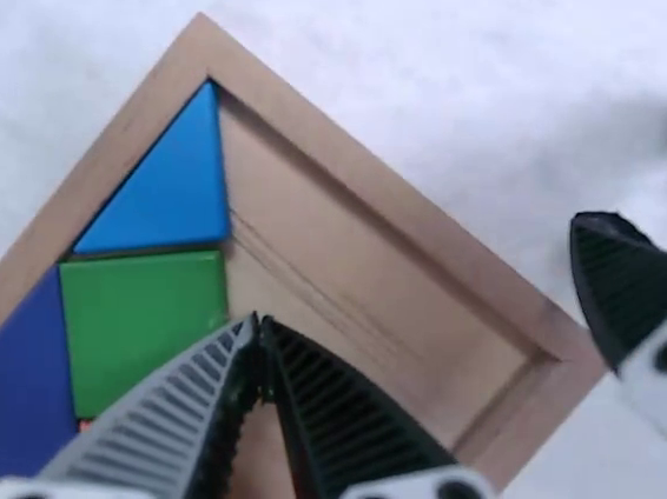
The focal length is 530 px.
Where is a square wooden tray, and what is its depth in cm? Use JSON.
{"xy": [384, 211], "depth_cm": 12.7}
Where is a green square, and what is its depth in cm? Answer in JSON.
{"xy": [143, 315], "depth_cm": 12.8}
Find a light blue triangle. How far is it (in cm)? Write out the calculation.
Pixel: (167, 186)
Edge pixels: (139, 164), (227, 234)
Size in the image = sqrt((227 - 139)^2 + (234 - 164)^2) = 112 px
Physical size ≈ 2.7 cm
Depth = focal length * physical size / size in the image = 530 * 2.7 / 112 = 12.8 cm
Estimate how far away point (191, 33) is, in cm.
12.5
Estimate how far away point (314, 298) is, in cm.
13.2
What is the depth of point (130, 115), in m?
0.126
